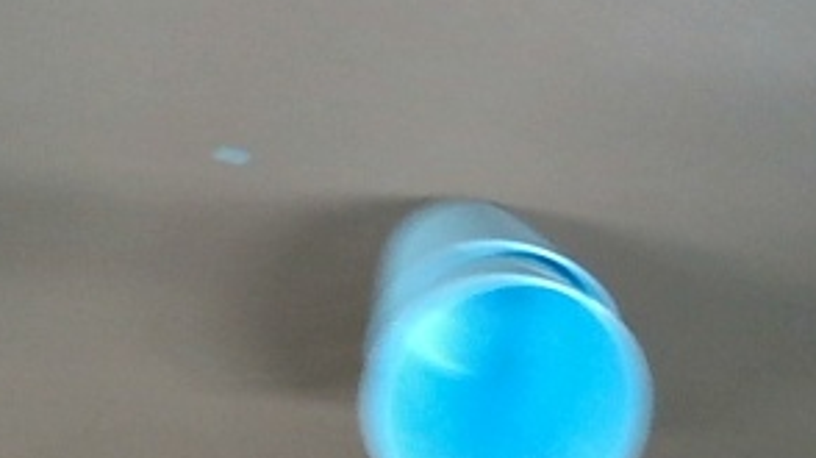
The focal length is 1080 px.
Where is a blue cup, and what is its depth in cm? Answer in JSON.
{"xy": [537, 345], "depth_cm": 37.9}
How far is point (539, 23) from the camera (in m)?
0.394
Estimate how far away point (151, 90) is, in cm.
39.0
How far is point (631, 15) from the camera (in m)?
0.395
